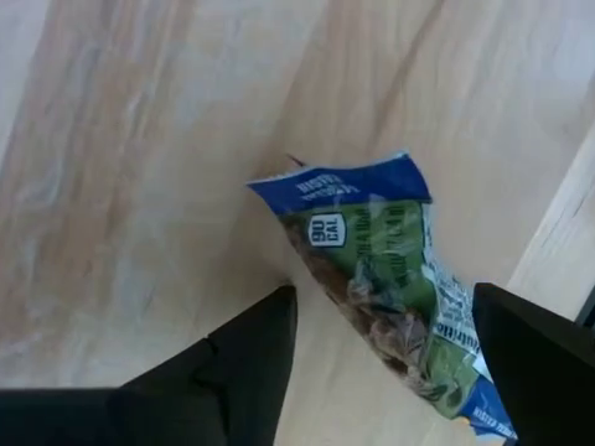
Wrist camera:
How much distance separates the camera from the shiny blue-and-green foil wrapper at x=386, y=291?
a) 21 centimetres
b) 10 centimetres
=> b
